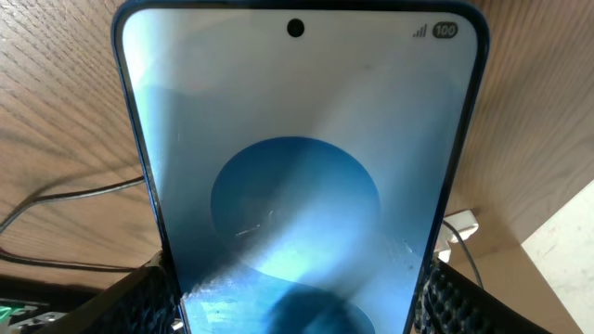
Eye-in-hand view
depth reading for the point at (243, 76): 6.6 centimeters.
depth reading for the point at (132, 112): 7.1 centimeters.
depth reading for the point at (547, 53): 21.3 centimeters.
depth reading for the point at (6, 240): 25.6 centimeters.
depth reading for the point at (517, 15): 18.0 centimeters.
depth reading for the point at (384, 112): 6.9 centimeters.
